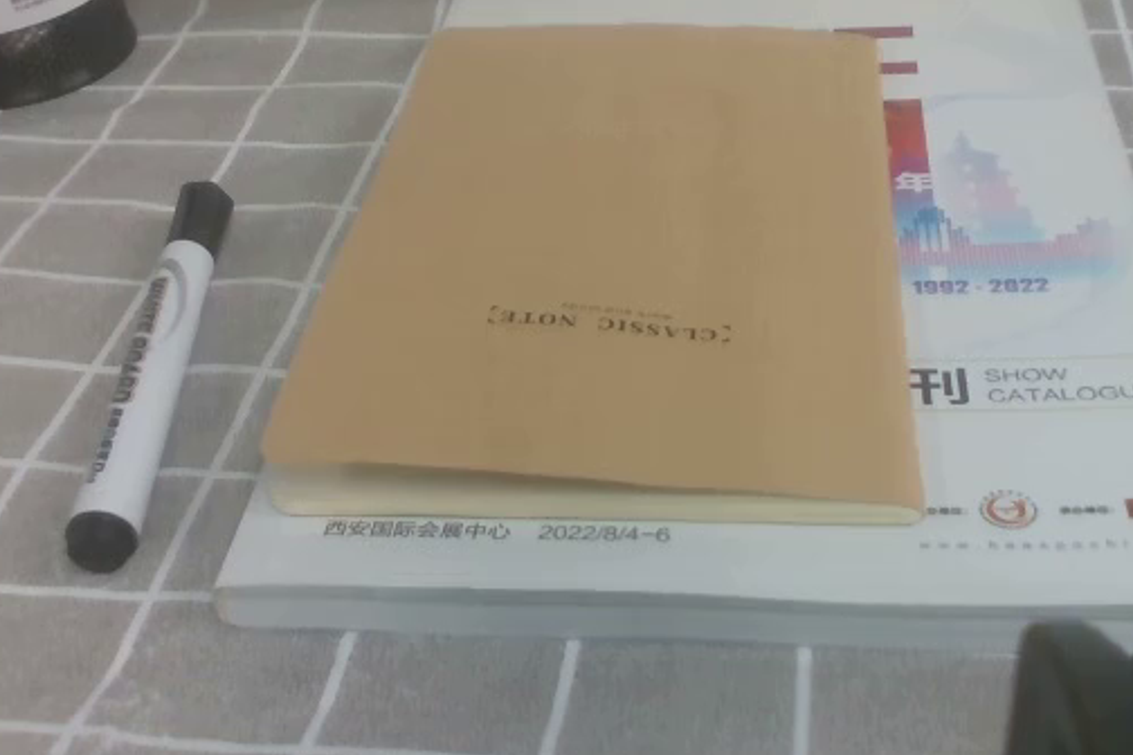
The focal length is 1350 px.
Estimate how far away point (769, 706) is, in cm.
27.2
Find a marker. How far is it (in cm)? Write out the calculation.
Location: (138, 385)
Edges: (122, 368), (181, 388)
Size in pixels = √((181 − 122)² + (388 − 368)²) = 62 px
Real size ≈ 1.5 cm
Distance from the camera = focal length × real size ÷ size in pixels = 1350 × 1.5 ÷ 62 = 32.7 cm
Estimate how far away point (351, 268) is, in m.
0.34
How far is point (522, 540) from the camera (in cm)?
29.2
